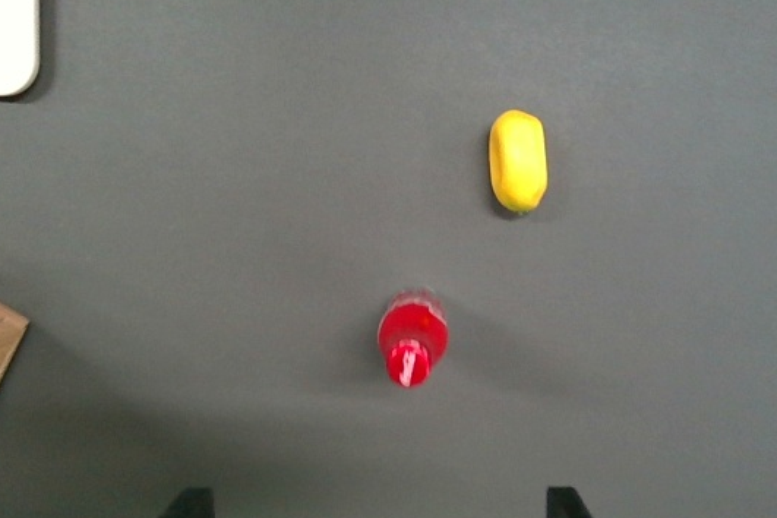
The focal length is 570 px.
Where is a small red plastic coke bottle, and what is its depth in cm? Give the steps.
Location: (413, 327)
Endpoints: (378, 338), (447, 338)
Span in pixels = 447 − 378 = 69 px
Actual span ≈ 4.9 cm
Depth = focal length × actual span / span in pixels = 570 × 4.9 / 69 = 40.5 cm
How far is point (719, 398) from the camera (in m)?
0.533
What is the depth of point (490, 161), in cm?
48.6
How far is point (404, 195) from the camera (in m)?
0.507
